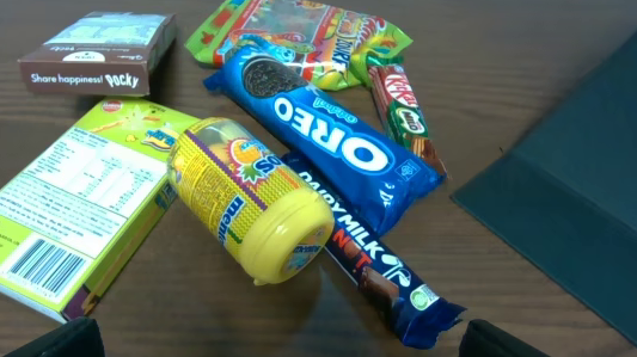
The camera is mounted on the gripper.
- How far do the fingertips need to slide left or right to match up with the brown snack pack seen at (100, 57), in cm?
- Left 11.2 cm.
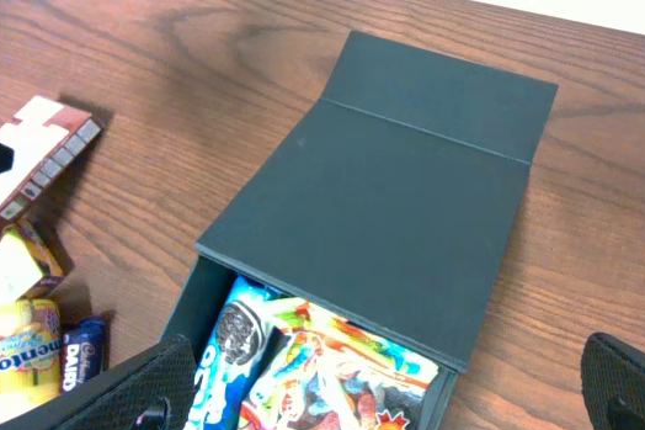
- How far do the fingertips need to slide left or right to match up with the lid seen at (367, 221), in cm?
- Left 1.2 cm.
